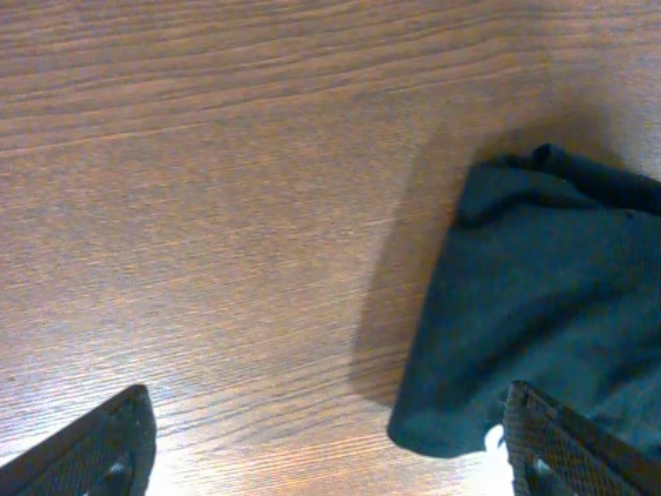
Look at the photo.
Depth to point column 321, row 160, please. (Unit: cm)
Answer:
22.0 cm.
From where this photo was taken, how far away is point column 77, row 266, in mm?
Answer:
221 mm.
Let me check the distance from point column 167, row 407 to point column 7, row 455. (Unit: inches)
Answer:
3.5 in.
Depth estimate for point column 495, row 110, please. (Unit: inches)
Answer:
8.7 in.
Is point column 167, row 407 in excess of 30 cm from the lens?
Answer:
Nope.
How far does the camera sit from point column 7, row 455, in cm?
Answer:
23.6 cm.
